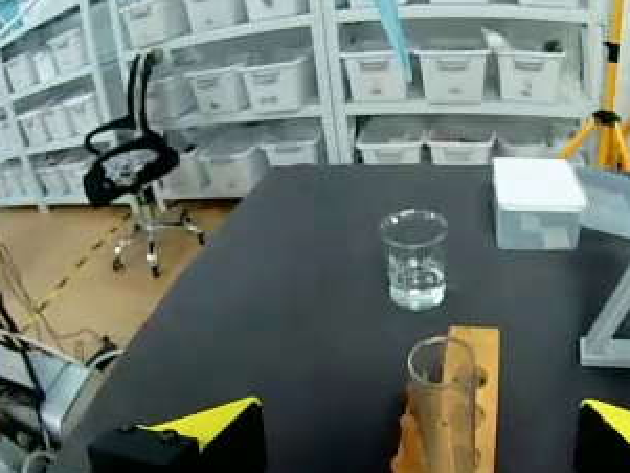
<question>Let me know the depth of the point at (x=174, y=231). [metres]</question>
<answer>2.335 m</answer>
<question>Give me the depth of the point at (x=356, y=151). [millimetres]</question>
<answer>2080 mm</answer>
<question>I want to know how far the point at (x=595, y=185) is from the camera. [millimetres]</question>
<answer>517 mm</answer>
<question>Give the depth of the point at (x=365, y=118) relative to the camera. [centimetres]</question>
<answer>220.1 cm</answer>
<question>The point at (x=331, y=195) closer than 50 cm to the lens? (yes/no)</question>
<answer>No</answer>
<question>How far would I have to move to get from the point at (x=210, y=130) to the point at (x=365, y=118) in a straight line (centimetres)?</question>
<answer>93.7 cm</answer>
